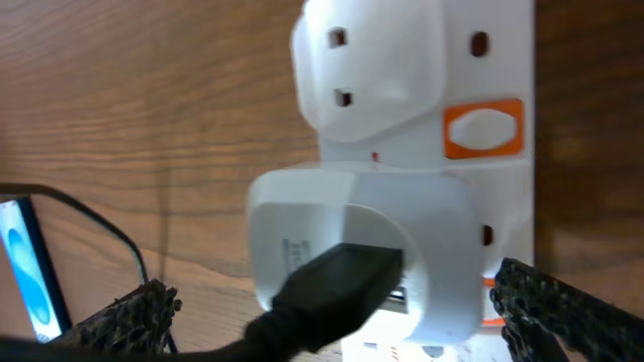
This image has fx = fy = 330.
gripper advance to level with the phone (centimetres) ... 17.7
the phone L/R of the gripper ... left
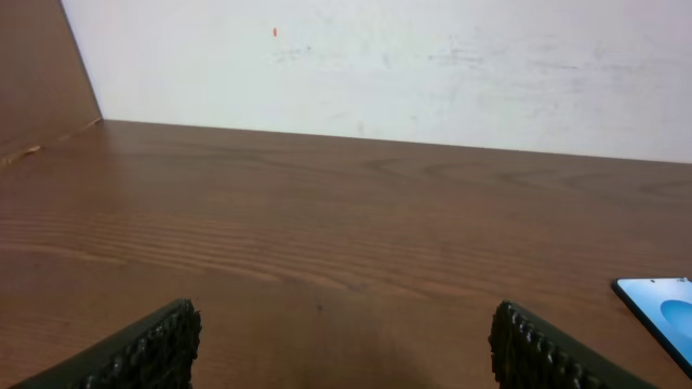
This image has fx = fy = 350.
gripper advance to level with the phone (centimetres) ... 16.8
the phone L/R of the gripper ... right
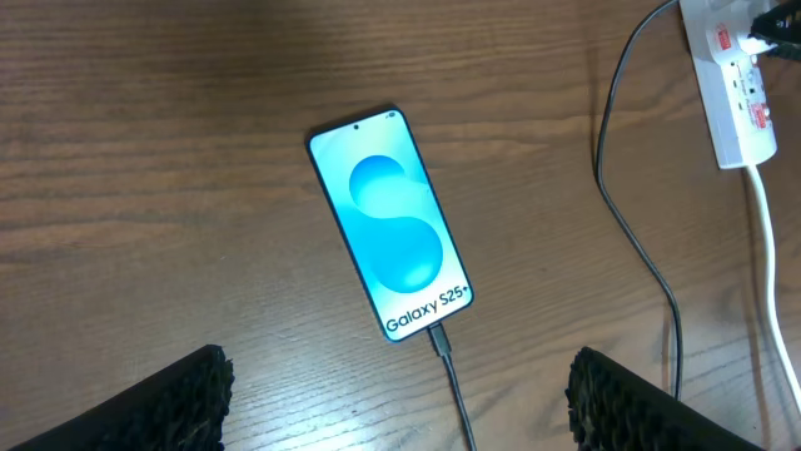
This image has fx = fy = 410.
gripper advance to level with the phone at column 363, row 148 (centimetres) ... 21.1
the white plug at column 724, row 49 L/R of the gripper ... right
